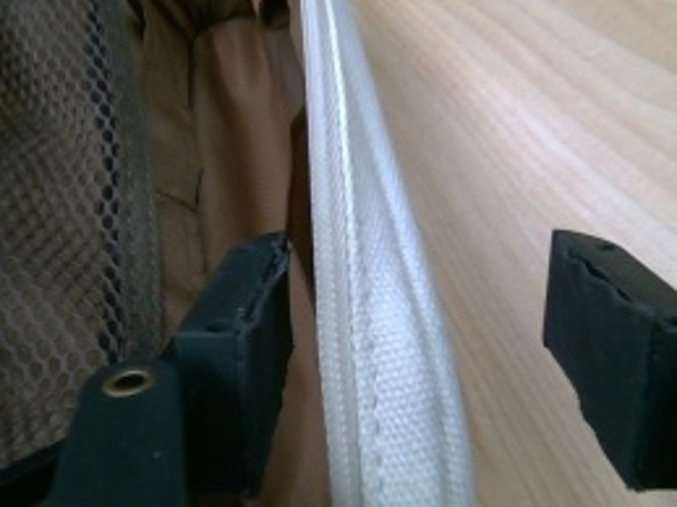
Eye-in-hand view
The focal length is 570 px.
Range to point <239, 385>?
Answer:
Seen from the camera, point <239, 385> lies at a depth of 7.1 cm.
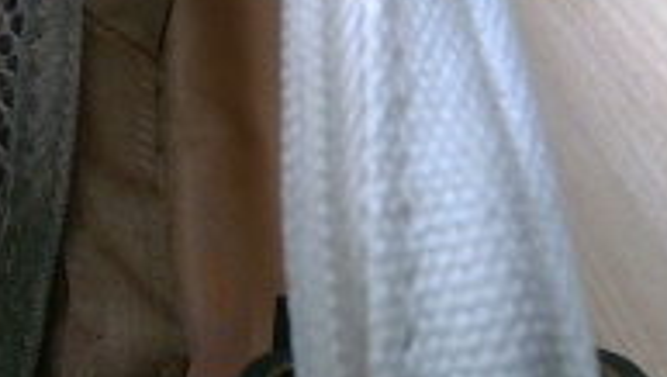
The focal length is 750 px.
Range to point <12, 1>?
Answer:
Seen from the camera, point <12, 1> lies at a depth of 10.3 cm.
